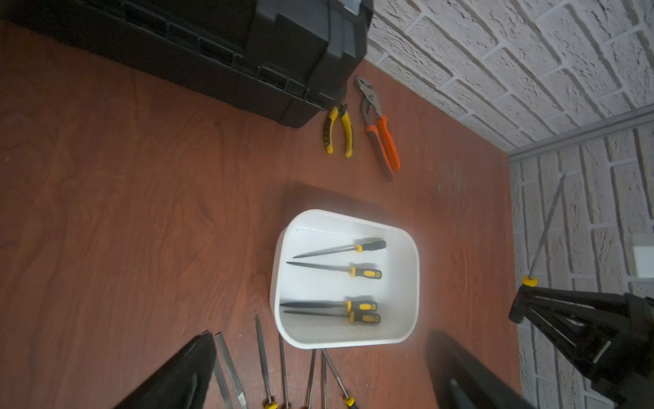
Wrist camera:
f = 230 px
(1) What is the depth gap between the gripper fingertips and the storage box @ (318, 229), along the approach direction only, in cm? Answer in JSON.
Solution: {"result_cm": 26.0}
(2) How far forward along the gripper's pointing direction does the black toolbox @ (271, 56) sit relative to the gripper's fingertips, in cm? Answer in JSON.
Solution: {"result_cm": 22.5}
(3) Where does the black toolbox @ (271, 56) sit laterally compared with the fingertips, in cm? Answer in JSON. Positive means right.
Solution: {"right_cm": -5.4}
(4) Sideways distance, fingertips to the storage box @ (318, 229), in cm? Answer in JSON. Positive means right.
Solution: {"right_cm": -0.5}
(5) Gripper-frame vertical error to the black toolbox @ (271, 56), in cm? Answer in JSON. Use signs: + is down.
Solution: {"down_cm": -11.5}
